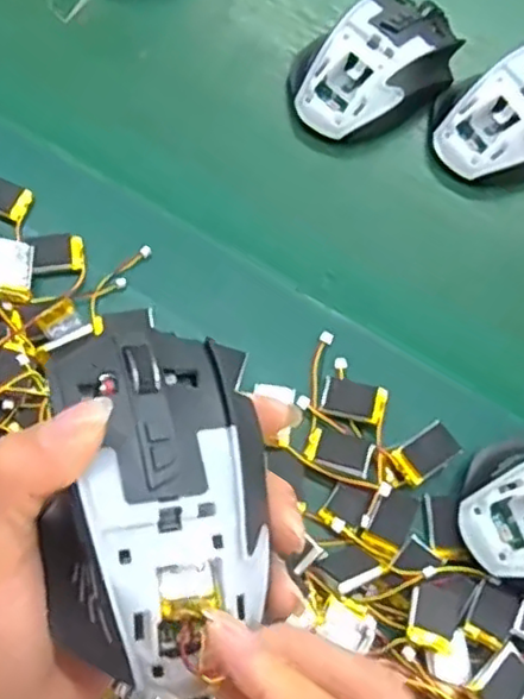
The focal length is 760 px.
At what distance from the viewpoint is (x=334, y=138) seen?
1.554ft

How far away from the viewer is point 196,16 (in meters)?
0.513

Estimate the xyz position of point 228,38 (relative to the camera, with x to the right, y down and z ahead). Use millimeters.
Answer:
(-23, -203, 506)

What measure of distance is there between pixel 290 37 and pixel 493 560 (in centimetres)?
34.8

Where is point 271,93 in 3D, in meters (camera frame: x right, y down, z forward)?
(0.005, -0.162, 0.492)

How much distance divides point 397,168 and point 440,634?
27.5 centimetres

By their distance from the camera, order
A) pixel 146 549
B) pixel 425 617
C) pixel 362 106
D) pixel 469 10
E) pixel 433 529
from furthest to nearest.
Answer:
1. pixel 469 10
2. pixel 362 106
3. pixel 433 529
4. pixel 425 617
5. pixel 146 549

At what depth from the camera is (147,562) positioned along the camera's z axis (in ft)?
0.714

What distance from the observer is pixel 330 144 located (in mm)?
483

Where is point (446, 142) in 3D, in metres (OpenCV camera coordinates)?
(0.109, -0.124, 0.474)

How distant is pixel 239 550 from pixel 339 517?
15.4 cm

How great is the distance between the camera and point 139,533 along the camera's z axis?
0.717 ft

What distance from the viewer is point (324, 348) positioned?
16.23 inches

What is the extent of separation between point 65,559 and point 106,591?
0.025 m

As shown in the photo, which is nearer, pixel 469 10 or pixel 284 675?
pixel 284 675

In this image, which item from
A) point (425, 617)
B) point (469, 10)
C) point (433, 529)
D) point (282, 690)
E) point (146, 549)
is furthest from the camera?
point (469, 10)

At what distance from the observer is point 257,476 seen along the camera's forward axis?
0.807 feet

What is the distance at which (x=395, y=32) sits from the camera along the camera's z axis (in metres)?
0.467

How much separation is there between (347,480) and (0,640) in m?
0.202

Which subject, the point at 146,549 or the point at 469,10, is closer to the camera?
the point at 146,549

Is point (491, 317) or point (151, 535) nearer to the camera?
point (151, 535)

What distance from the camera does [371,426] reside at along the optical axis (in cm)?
39.4

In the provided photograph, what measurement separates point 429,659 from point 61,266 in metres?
0.269
